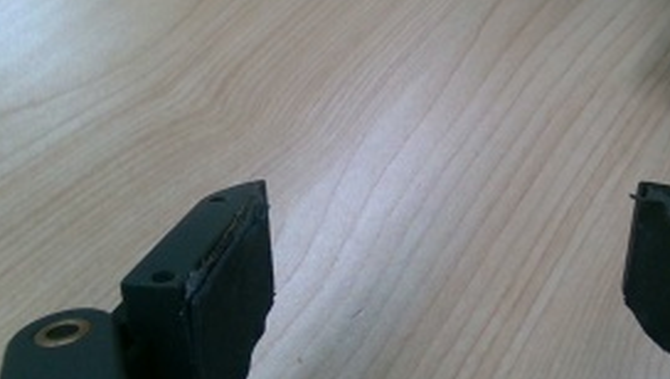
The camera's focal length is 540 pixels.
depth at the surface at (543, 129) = 18.6 centimeters.
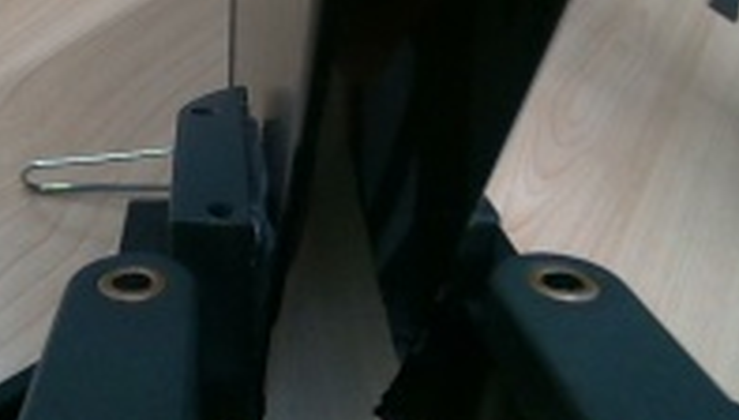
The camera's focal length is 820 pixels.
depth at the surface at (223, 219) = 8.4 centimeters.
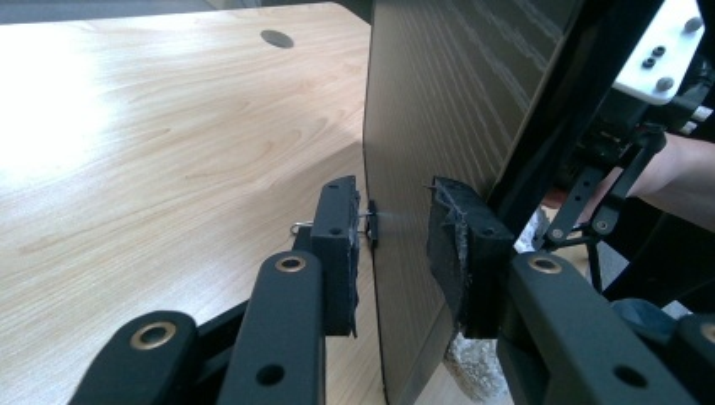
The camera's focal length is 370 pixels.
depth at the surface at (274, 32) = 53.6 centimeters.
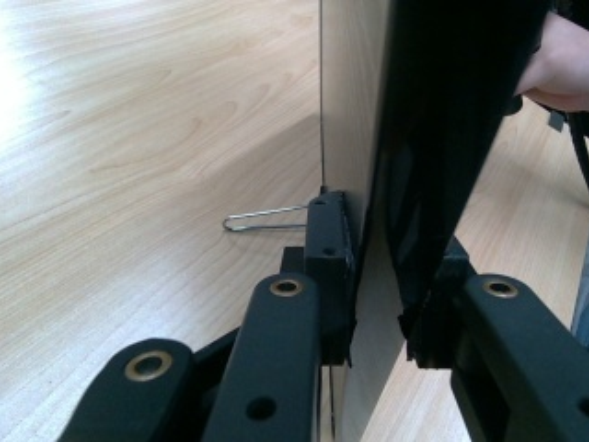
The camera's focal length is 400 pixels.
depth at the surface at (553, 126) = 51.8 centimeters.
